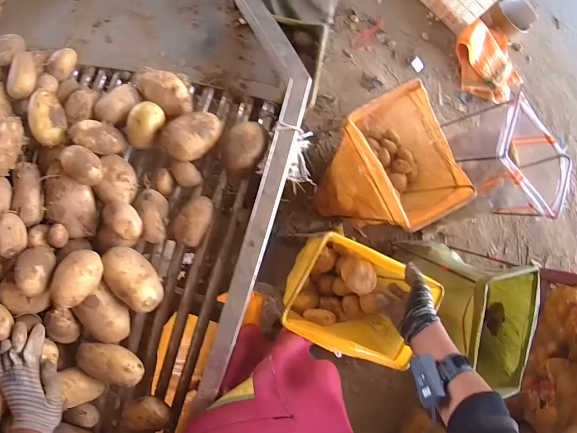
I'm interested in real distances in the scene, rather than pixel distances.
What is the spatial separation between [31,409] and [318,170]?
1145 mm

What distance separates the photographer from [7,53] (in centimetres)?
38.2

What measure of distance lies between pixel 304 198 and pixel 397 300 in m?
0.665

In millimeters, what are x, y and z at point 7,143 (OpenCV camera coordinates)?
(-369, -101, 335)

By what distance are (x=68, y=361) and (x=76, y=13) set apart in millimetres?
615

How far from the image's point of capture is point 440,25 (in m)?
1.339

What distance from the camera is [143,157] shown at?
0.459 metres

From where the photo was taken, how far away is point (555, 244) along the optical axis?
1309mm

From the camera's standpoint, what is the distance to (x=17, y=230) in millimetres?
334

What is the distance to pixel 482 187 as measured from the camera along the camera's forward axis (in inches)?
36.93

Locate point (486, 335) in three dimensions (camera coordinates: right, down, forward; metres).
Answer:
(0.653, 0.372, 0.923)

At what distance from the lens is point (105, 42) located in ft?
1.508

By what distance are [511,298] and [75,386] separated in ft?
3.507

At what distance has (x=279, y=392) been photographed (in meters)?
0.398

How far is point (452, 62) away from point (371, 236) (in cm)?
89.7

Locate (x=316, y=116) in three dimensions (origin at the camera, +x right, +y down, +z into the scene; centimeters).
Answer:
(11.1, -36.6, 123.2)

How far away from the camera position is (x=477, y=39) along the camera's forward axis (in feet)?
4.001
